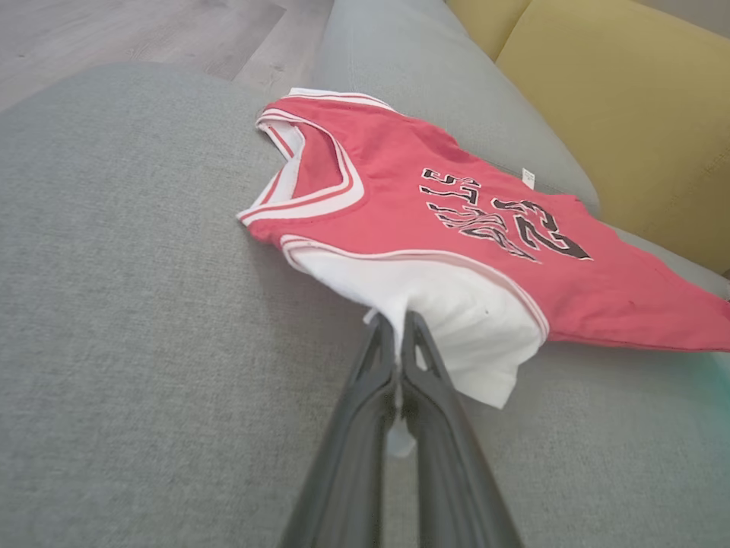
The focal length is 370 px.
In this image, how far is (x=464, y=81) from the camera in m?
0.752

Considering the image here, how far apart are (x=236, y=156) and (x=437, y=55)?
0.731m

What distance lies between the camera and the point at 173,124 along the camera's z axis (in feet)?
0.945

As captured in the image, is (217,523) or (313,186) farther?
(313,186)

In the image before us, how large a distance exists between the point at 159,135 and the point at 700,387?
18.48 inches

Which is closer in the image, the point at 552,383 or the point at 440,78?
the point at 552,383

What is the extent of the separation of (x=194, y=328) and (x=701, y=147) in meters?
0.812

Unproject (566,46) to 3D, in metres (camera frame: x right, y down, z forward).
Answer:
(0.575, -0.653, 0.994)

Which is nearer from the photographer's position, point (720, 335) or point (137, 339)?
point (137, 339)

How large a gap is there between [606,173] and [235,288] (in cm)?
83.5

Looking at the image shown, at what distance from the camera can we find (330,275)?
0.164m

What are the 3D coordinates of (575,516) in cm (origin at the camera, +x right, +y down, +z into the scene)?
(10.7, 12.5, 18.2)

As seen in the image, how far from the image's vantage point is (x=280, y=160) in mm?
295

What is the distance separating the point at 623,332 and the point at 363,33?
785mm

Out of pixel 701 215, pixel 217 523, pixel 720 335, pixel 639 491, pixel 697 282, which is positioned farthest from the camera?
pixel 701 215

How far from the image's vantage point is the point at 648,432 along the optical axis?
0.232m

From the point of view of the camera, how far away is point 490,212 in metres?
0.307

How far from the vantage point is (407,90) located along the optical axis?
1.974 feet

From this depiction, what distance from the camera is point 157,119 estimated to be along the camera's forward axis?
286 mm

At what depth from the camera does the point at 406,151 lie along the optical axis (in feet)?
1.084

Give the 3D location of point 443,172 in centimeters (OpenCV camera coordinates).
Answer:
(7.0, -9.1, 32.8)

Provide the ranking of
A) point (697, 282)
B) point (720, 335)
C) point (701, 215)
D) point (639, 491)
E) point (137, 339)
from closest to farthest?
1. point (137, 339)
2. point (639, 491)
3. point (720, 335)
4. point (697, 282)
5. point (701, 215)

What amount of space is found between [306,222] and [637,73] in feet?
2.965
